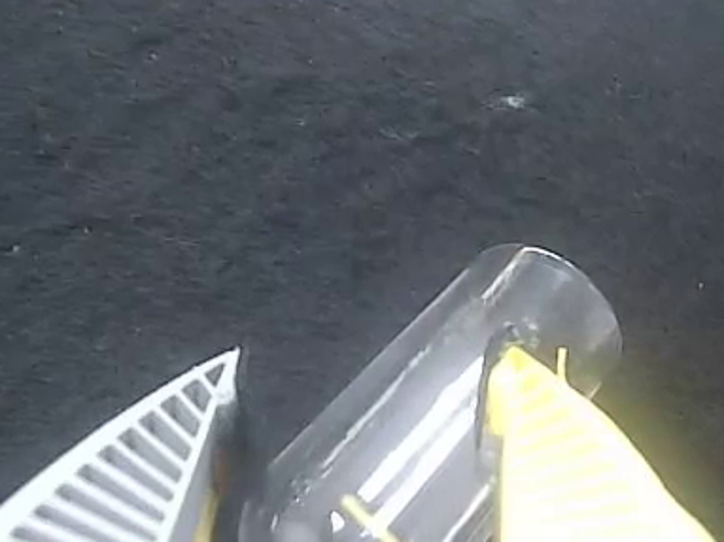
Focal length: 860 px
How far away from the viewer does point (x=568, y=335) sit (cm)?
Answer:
18.7
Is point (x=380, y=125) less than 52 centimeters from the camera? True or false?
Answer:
True.
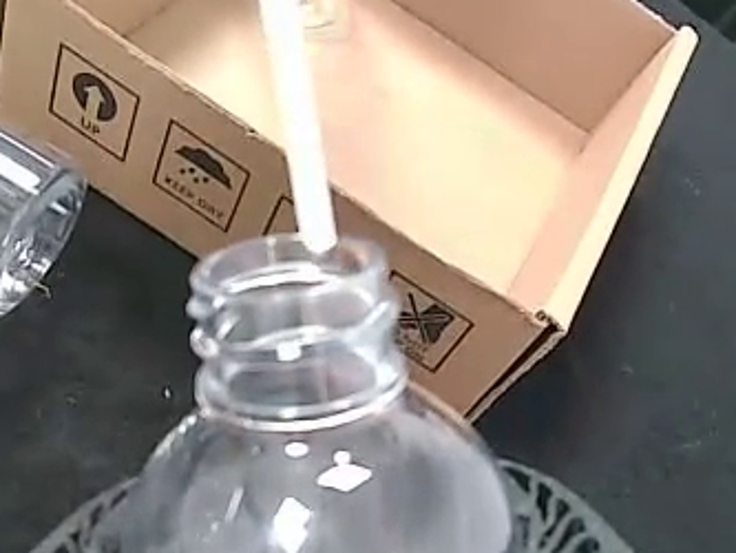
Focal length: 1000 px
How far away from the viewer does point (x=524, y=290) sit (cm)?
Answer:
27.3
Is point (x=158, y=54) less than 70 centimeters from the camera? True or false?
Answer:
True.
